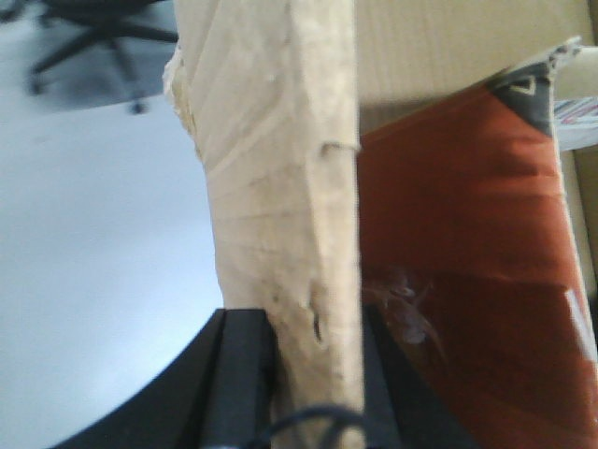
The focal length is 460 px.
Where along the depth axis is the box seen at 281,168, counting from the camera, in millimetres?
96 millimeters

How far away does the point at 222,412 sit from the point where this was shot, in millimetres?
78 millimeters

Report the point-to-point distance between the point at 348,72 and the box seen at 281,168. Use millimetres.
25 millimeters

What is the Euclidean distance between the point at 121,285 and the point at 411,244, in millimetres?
965 millimeters

